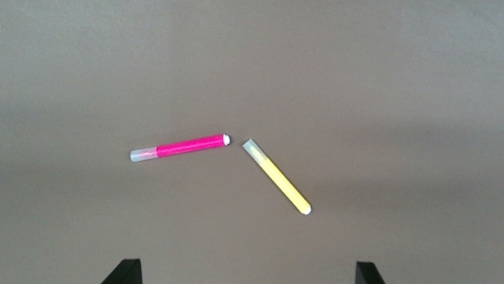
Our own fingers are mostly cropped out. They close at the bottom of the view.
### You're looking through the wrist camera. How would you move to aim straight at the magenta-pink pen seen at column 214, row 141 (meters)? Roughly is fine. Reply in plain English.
Adjust 0.07 m left and 0.02 m up.

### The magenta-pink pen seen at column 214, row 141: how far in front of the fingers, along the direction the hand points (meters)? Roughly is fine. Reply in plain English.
Something like 0.32 m.

